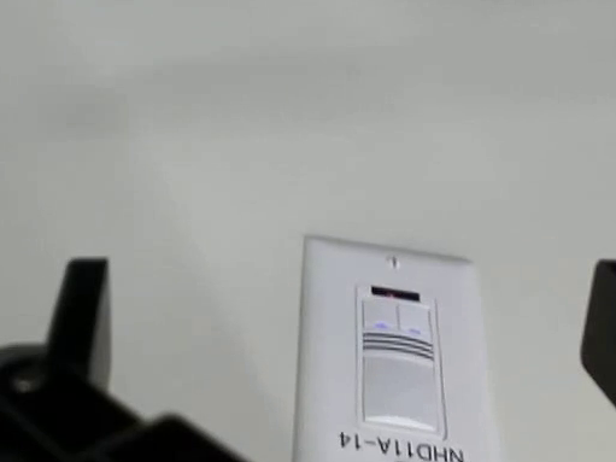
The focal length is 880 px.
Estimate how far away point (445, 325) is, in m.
0.378
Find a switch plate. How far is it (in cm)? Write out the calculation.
Position in the image: (394, 403)
Endpoints: (298, 366), (484, 356)
Apparent size = sqrt((484 - 298)^2 + (366 - 356)^2) = 186 px
Physical size: about 7.9 cm
Distance = focal length * physical size / apparent size = 880 * 7.9 / 186 = 37.4 cm
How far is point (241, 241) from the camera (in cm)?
39.8
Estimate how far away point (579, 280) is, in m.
0.397
